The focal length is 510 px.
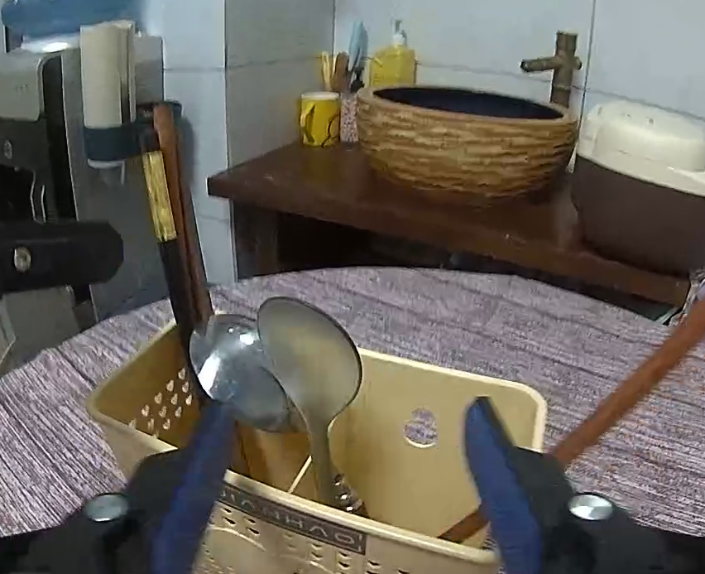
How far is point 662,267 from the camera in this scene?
58.5 cm

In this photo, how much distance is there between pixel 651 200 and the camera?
535mm

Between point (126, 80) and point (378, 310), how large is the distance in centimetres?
55.5

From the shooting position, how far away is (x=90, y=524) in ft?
0.222

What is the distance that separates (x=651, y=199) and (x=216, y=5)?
0.750 metres

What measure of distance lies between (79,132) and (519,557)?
0.867m

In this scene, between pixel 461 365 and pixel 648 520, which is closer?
pixel 648 520

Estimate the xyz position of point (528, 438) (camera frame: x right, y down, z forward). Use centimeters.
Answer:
(5.6, 4.9, 15.1)

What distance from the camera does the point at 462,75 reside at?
1.029m

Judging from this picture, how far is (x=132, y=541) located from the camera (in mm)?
68

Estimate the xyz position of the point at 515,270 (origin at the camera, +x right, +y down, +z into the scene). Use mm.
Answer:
(248, -25, 744)

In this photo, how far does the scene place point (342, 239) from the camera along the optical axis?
1.083 meters

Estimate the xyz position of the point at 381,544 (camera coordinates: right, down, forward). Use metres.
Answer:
(0.008, 0.067, 0.121)

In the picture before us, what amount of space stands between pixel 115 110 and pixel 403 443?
2.401 ft

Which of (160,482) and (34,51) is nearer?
(160,482)

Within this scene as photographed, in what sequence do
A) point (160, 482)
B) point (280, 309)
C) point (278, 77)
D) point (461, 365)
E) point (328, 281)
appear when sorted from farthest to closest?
point (278, 77)
point (328, 281)
point (461, 365)
point (280, 309)
point (160, 482)

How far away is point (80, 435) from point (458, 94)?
897mm

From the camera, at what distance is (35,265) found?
0.107 m

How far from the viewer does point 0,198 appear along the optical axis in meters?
0.855

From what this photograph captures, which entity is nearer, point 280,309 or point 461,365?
point 280,309

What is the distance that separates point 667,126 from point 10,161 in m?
1.064

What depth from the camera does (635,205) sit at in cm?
55.1

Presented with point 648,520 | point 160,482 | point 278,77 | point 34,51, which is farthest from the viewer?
point 278,77
